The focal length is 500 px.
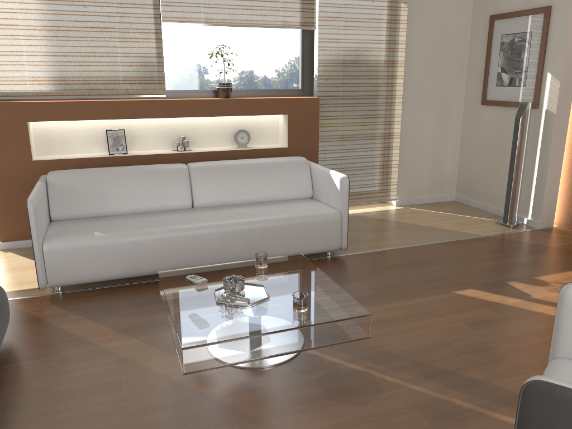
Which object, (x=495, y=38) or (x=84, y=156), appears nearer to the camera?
(x=84, y=156)

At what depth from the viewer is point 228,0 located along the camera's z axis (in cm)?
437

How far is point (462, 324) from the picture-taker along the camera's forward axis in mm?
2885

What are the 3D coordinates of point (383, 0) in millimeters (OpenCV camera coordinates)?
(958, -2106, 4869)

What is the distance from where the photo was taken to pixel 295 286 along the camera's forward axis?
267 centimetres

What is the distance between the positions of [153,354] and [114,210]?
1.56m

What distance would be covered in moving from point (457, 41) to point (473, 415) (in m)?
4.30

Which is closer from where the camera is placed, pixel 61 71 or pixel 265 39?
pixel 61 71

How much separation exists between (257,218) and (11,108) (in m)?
2.17

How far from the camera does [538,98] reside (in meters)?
4.55

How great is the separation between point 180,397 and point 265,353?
431 millimetres

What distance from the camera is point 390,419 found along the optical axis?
2081mm

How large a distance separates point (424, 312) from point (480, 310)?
350mm

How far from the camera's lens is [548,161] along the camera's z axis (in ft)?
14.9

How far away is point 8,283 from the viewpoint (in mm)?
3470

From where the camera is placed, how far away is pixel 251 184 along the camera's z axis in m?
4.15

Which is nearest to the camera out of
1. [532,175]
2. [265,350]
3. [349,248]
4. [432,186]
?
[265,350]

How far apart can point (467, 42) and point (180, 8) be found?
3065 mm

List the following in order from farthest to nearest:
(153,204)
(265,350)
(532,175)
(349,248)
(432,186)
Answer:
(432,186)
(532,175)
(349,248)
(153,204)
(265,350)

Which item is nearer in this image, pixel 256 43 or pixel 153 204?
pixel 153 204

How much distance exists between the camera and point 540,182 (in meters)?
4.64

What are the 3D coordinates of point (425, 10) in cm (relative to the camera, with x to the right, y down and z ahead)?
(143, -209, 508)

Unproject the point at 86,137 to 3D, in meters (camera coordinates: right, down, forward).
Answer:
(-1.78, -0.69, 4.41)
